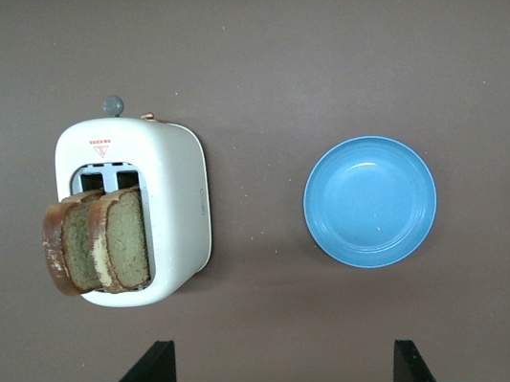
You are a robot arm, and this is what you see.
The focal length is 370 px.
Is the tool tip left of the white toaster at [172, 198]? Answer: Nope
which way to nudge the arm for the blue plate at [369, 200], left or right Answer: Looks like right.
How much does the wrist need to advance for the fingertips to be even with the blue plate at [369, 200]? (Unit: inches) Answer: Roughly 16in ahead of the tips.
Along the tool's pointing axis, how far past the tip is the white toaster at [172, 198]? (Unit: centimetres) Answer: Around 28cm to go.
